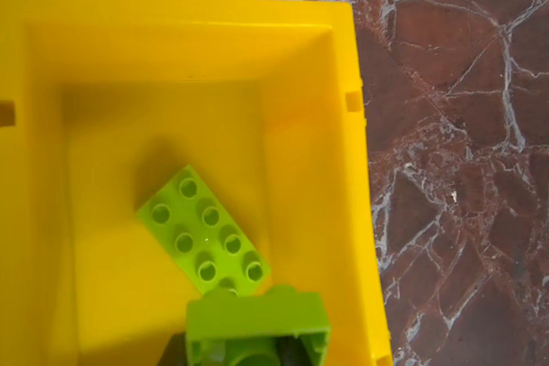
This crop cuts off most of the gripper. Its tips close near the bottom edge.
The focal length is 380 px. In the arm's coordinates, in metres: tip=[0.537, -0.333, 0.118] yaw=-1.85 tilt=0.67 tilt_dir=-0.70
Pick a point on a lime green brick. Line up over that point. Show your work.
Lime green brick: pixel (194, 228)
Where the gripper would land: (234, 354)
Error right in the picture: about 0.005 m, ignoring height (the point only appears left of the landing spot because of the viewpoint)
Error up in the picture: about 0.024 m
Picture right, in the arm's axes = (cos(yaw), sin(yaw)) = (cos(-1.85), sin(-1.85)) = (-0.276, -0.961)
Picture up, in the arm's axes = (-sin(yaw), cos(yaw)) = (0.961, -0.276)
Move = error right * picture right + error up * picture up = 0.005 * (-0.276, -0.961) + 0.024 * (0.961, -0.276) = (0.022, -0.011) m
Goal = tip + move = (0.537, -0.333) + (0.022, -0.011) = (0.559, -0.344) m
Distance to move = sqrt(0.022^2 + (-0.011)^2) = 0.025 m
Lined up before moving (within 0.02 m)? 0.025 >= 0.02, so no
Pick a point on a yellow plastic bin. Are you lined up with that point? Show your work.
Yellow plastic bin: pixel (131, 84)
Where the gripper would land: (234, 354)
Error right in the picture: about -0.024 m
Error up in the picture: about 0.088 m
Picture right, in the arm's axes = (cos(yaw), sin(yaw)) = (cos(-1.85), sin(-1.85)) = (-0.276, -0.961)
Picture up, in the arm's axes = (-sin(yaw), cos(yaw)) = (0.961, -0.276)
Move = error right * picture right + error up * picture up = -0.024 * (-0.276, -0.961) + 0.088 * (0.961, -0.276) = (0.091, -0.001) m
Goal = tip + move = (0.537, -0.333) + (0.091, -0.001) = (0.628, -0.334) m
Distance to move = sqrt(0.091^2 + (-0.001)^2) = 0.091 m
Lined up (within 0.02 m)? 0.091 >= 0.02, so no
